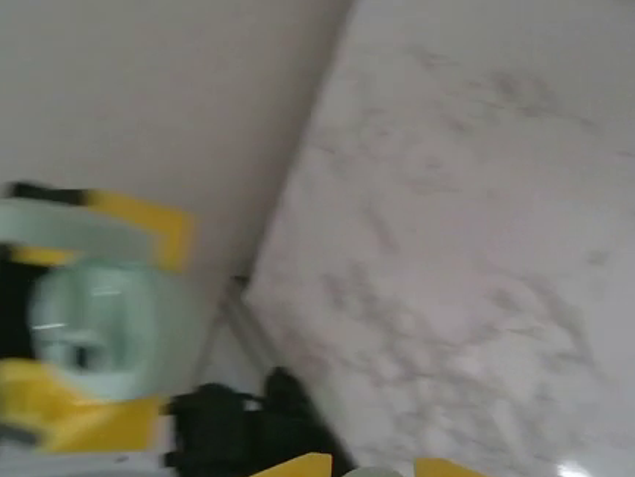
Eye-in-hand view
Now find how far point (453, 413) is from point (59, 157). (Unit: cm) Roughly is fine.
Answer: About 54 centimeters
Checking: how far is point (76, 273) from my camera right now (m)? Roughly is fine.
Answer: About 0.18 meters
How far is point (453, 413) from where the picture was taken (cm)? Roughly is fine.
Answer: About 45 centimeters
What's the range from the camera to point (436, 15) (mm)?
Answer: About 576 millimeters
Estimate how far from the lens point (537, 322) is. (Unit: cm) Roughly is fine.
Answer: About 40 centimeters
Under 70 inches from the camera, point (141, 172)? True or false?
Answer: True
